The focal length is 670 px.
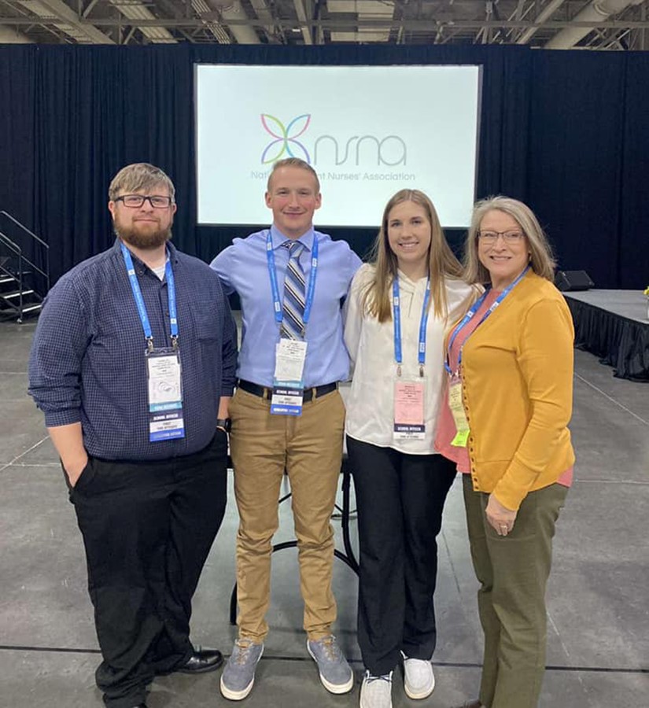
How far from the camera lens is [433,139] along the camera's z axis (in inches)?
335

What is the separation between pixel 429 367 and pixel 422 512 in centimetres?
38

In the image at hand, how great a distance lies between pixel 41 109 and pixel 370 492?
33.3 ft

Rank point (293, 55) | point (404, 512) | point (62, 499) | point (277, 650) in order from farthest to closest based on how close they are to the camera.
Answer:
point (293, 55) > point (62, 499) > point (277, 650) > point (404, 512)

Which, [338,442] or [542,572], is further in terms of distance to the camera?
[338,442]

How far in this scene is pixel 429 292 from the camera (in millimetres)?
1708

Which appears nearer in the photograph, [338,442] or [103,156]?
[338,442]

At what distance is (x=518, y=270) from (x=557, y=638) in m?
1.34

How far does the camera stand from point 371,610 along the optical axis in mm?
1786

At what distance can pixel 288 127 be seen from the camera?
8.62 metres

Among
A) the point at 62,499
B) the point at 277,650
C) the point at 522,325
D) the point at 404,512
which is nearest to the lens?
the point at 522,325

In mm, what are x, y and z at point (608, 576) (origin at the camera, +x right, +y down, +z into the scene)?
(1105, 865, 2607)

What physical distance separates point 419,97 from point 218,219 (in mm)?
3037

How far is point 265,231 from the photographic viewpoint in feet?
6.33

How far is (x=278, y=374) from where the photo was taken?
179 centimetres

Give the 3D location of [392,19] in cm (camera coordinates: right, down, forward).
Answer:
(104, -515, 1032)

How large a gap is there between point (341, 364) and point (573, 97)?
31.0 ft

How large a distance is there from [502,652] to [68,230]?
33.2ft

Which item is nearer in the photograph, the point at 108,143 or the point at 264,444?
the point at 264,444

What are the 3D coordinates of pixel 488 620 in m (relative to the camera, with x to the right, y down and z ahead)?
(0.40, 0.65, 1.64)

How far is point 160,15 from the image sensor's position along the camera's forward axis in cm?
1059

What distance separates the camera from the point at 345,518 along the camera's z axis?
7.69 ft

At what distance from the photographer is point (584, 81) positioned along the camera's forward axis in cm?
968
